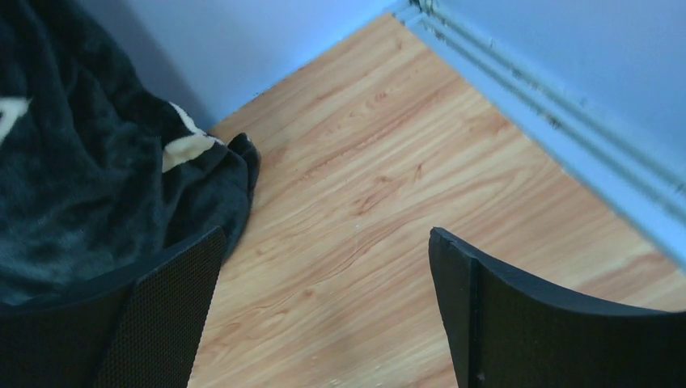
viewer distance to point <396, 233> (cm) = 33.4
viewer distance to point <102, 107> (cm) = 28.8
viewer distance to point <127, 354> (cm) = 8.2
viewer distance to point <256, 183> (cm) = 44.2
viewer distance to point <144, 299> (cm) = 8.9
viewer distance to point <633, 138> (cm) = 31.6
